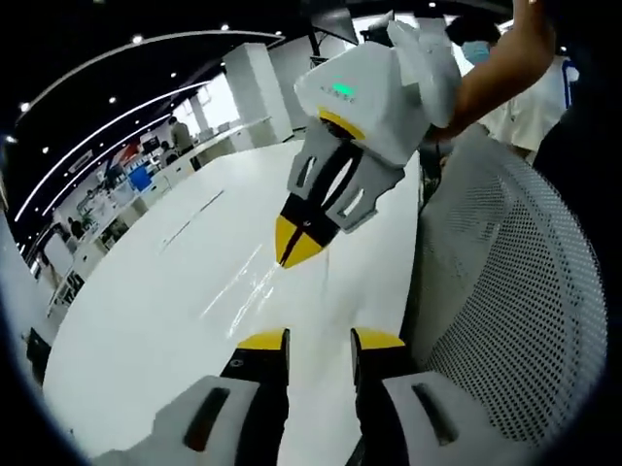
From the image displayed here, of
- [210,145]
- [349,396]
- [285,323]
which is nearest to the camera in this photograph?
[349,396]

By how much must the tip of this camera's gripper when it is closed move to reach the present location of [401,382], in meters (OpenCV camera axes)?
(0.033, 0.003, -0.070)

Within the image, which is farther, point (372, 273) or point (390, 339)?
point (372, 273)

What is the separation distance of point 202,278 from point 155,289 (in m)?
0.150

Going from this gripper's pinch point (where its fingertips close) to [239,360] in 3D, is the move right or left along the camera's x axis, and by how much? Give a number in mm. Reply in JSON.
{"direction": "left", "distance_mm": 31}

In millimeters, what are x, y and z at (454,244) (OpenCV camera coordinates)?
(152, 11, 192)

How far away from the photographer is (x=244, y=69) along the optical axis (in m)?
3.064

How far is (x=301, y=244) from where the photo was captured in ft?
0.590

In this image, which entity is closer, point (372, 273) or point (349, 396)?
point (349, 396)

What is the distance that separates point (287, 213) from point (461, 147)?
0.810ft

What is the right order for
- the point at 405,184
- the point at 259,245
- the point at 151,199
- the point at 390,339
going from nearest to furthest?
the point at 390,339 < the point at 259,245 < the point at 405,184 < the point at 151,199

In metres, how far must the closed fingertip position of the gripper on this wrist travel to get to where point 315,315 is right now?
0.121

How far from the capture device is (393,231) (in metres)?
0.311

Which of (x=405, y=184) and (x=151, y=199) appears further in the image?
(x=151, y=199)

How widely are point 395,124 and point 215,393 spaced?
0.129 m

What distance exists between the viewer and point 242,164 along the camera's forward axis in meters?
0.849

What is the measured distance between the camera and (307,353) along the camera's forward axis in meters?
0.198

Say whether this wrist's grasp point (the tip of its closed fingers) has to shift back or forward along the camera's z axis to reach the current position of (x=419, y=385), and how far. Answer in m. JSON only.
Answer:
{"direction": "back", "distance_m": 0.073}

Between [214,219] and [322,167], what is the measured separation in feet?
1.426

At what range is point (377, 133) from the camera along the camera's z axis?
3.27 inches

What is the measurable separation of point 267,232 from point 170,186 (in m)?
2.266

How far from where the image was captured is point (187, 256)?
397 millimetres

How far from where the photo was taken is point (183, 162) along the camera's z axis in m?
2.019

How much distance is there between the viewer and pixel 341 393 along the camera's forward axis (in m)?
0.156

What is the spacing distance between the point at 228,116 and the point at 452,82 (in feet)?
19.305

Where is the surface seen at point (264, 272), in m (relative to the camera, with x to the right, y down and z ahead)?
(-0.081, 0.059, 0.310)

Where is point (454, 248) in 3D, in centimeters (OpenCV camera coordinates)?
(15.1, 1.5, 19.0)
